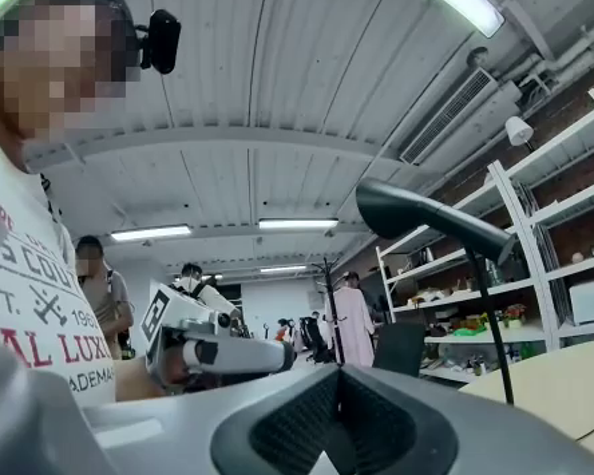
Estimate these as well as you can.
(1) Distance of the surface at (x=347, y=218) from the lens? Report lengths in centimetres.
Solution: 387.7 cm.
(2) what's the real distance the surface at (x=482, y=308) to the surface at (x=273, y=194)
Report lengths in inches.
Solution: 122.3 in.
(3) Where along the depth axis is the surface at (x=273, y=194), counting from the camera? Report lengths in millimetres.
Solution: 2985 mm.
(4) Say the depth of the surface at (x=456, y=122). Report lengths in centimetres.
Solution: 147.0 cm.
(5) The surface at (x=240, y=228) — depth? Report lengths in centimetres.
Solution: 368.3 cm.
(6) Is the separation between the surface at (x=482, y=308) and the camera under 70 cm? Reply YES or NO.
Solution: NO.
